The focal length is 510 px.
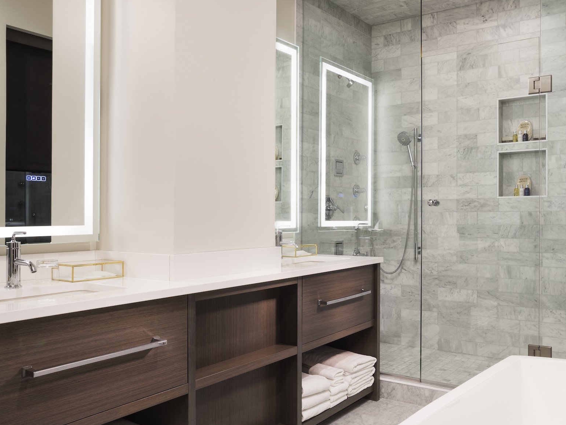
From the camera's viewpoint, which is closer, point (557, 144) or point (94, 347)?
point (94, 347)

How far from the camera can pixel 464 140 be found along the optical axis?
3042 mm

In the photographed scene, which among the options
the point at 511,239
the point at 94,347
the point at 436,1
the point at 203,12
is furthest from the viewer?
the point at 436,1

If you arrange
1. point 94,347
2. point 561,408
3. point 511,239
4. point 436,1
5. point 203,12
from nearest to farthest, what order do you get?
point 94,347, point 561,408, point 203,12, point 511,239, point 436,1

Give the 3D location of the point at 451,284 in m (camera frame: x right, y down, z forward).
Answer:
(1.00, 0.43, 2.95)

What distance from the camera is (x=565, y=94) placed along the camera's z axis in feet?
8.10

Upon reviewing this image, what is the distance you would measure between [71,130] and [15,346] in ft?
3.42

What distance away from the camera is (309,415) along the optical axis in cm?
241

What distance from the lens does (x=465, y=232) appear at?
2.93m

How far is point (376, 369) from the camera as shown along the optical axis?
2954 mm

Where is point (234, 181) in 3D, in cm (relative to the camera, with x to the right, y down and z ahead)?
(-21, -13, 226)

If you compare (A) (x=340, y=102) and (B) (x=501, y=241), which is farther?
(A) (x=340, y=102)

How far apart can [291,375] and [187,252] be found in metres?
0.80

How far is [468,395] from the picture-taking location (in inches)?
62.5

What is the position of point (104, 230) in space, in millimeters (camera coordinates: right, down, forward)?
(-763, 78, 2235)

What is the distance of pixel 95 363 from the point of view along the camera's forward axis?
5.01 feet

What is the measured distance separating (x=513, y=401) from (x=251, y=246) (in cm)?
125

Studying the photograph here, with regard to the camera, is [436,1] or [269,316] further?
[436,1]

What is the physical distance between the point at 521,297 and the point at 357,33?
1.92 meters

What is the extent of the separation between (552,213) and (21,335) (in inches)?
92.5

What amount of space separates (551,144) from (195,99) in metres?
1.75

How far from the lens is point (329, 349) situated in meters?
2.98

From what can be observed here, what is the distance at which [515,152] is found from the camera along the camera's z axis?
8.98 ft
